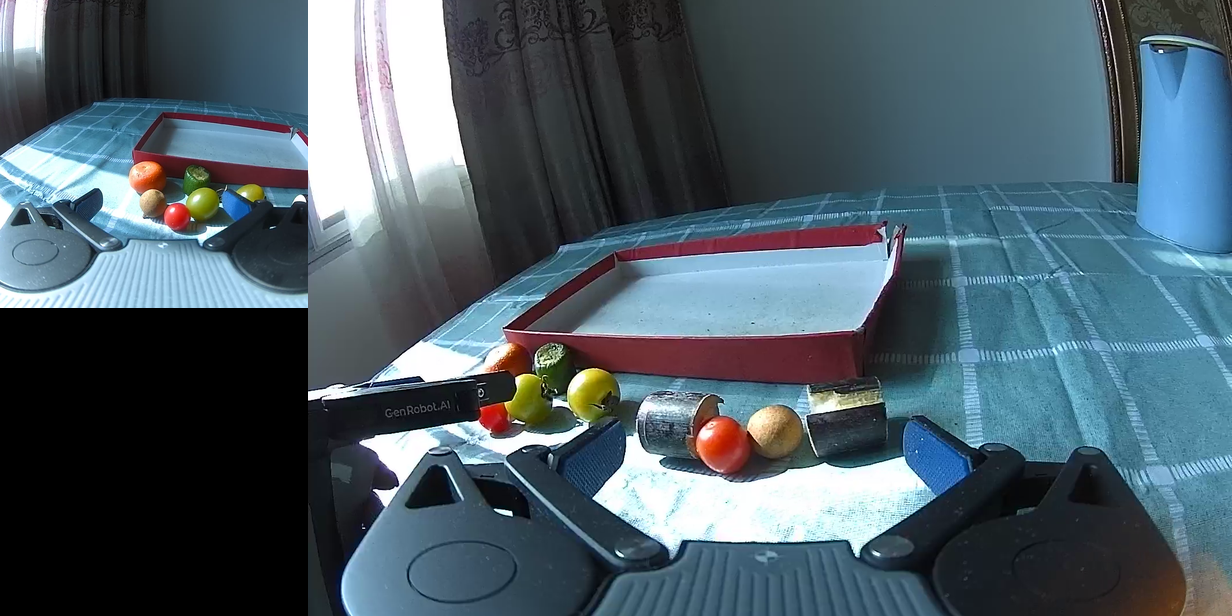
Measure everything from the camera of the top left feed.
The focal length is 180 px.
What's the depth of the red cherry tomato @ column 176, row 215 in this frame? Give it in centimetres.
Answer: 15.7 centimetres
In the real world, how wide is the brown longan @ column 153, row 202? Give it in centimetres.
Answer: 2.7 centimetres
Between the brown longan @ column 153, row 202 and the shallow red box @ column 235, row 173, what's the distance? Give it in centimetres.
Answer: 11.3 centimetres
